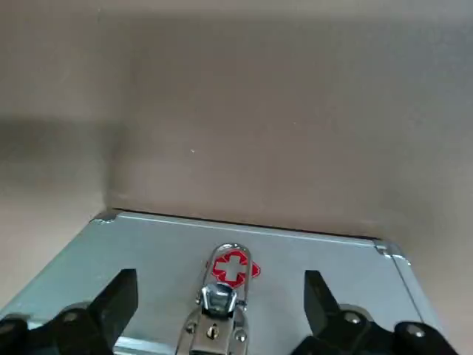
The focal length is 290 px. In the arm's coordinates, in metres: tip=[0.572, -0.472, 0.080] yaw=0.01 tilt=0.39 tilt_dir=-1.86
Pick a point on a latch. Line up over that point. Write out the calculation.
Latch: at (221, 299)
Going straight down, the gripper lands at: (241, 195)
Gap right in the image ~ 0.001 m
Gap up in the image ~ -0.009 m
Image right, in the arm's axes = (cos(yaw), sin(yaw)) = (cos(0.01), sin(0.01)) = (1.000, 0.010)
Image up, in the arm's axes = (-sin(yaw), cos(yaw)) = (-0.010, 1.000)
Move = gap right * image right + gap up * image up = 0.001 * (1.000, 0.010) + (-0.009) * (-0.010, 1.000) = (0.001, -0.009) m
New position = tip + move = (0.572, -0.472) + (0.001, -0.009) = (0.573, -0.481) m
Distance to move = sqrt(0.001**2 + (-0.009)**2) = 0.009 m
Already lined up (within 0.02 m)? 0.009 < 0.02, so yes
